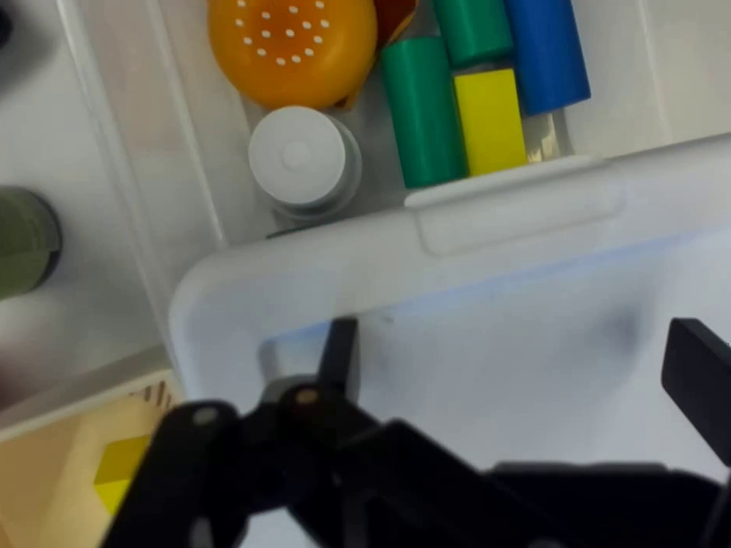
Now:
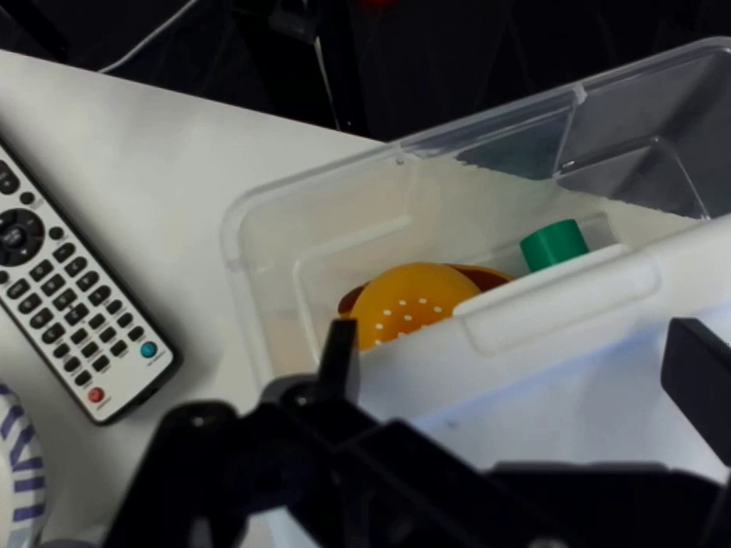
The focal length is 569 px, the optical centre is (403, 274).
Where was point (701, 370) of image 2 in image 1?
on the gripper
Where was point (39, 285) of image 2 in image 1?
out of view
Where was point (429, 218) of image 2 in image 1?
out of view
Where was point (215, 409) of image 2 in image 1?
on the gripper
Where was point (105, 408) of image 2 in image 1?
out of view
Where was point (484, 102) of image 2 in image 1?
out of view
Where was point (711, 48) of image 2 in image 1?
out of view
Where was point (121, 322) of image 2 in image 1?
out of view
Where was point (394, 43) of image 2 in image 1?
out of view
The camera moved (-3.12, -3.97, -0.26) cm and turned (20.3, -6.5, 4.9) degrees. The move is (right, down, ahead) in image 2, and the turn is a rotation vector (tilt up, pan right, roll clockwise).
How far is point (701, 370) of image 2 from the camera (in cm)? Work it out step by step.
Same point in image 1: it moves with the camera, so can't triangulate
Depth ≈ 13.9 cm
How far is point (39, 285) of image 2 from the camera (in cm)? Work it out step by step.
Same point in image 1: out of view, so can't triangulate
Depth ≈ 27.5 cm
